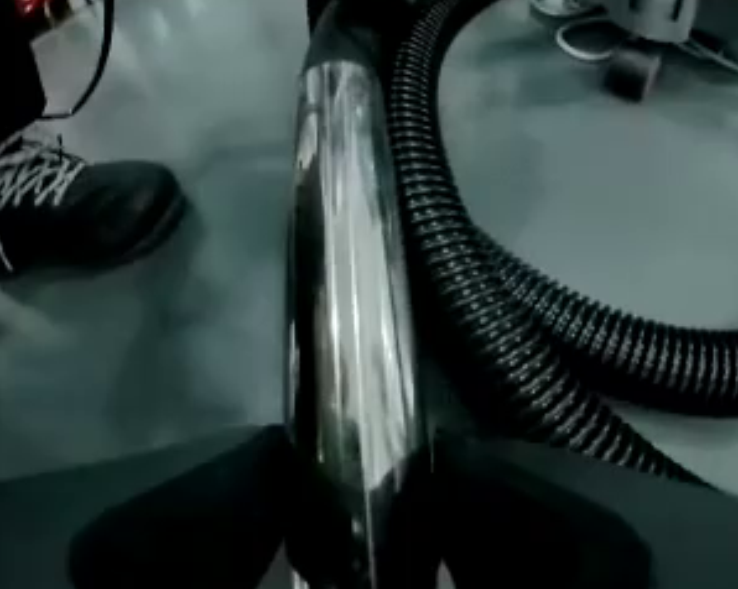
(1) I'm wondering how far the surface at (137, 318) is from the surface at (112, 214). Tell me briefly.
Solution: Just about 0.080 m.
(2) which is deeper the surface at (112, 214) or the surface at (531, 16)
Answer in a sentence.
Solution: The surface at (531, 16) is deeper.
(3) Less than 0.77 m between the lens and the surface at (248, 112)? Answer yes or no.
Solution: yes
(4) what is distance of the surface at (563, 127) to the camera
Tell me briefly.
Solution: Looks like 0.260 m.
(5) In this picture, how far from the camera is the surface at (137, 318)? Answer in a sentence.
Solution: It's roughly 0.240 m from the lens.
